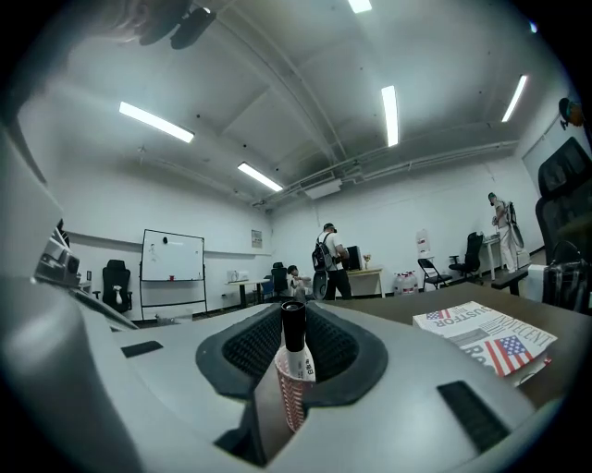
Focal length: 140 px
### What's the distance from my viewpoint to the spot at <300, 137> (metres)? Leave out the unit.
2.60

### Of the spot at <297, 253> and the spot at <205, 296>, is the latter farther from the camera?
no

### From the viewpoint of this shot, is the spot at <210, 285> under 6.8 m away?
yes

### Check whether the distance from the camera to the spot at <268, 119> exceeds 1 m.
yes

### Guess how far the spot at <193, 241> is from the lens. I need it in metres. Leave out the unit.
2.56

### how far apart the spot at <210, 285> and the spot at <268, 119>
I need it in metres. Leave out the unit.
3.64

### What is the distance between the camera and the spot at <372, 139> (metres)? Leave out the unit.
2.71

